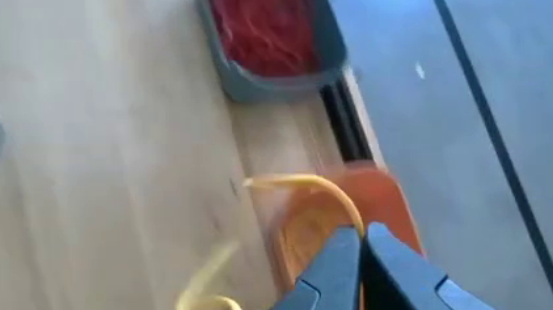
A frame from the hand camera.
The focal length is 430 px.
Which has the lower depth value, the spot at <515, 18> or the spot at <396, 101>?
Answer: the spot at <396, 101>
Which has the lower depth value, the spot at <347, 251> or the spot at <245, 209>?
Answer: the spot at <347, 251>
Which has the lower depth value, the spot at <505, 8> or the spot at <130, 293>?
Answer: the spot at <130, 293>
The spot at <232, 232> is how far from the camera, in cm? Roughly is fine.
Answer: around 34 centimetres
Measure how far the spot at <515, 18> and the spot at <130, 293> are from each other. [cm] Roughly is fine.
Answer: around 236 centimetres
